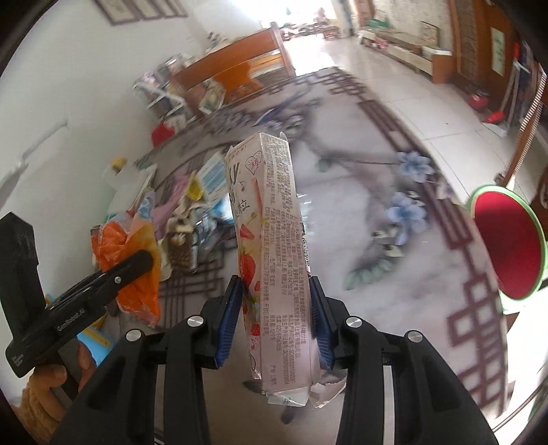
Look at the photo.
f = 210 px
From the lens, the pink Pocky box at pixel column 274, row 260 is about 10 cm away.
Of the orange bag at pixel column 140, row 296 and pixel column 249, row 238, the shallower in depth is pixel column 249, row 238.
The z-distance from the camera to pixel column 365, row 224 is 25 cm.
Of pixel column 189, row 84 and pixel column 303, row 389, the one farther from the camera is pixel column 189, row 84.
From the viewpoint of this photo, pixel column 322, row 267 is 24 cm away.
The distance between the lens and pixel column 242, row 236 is 12 cm.
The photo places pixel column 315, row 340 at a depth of 9 cm.
